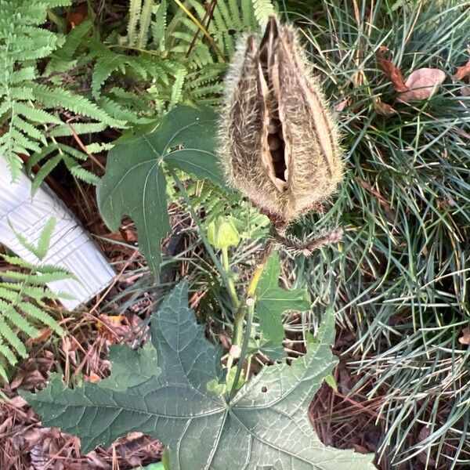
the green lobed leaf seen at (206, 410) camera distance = 34 cm
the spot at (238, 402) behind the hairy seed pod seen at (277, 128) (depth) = 8 cm
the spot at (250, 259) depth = 49 cm
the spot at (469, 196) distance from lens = 45 cm
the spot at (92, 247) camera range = 50 cm
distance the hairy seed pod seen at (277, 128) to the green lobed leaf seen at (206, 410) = 14 cm
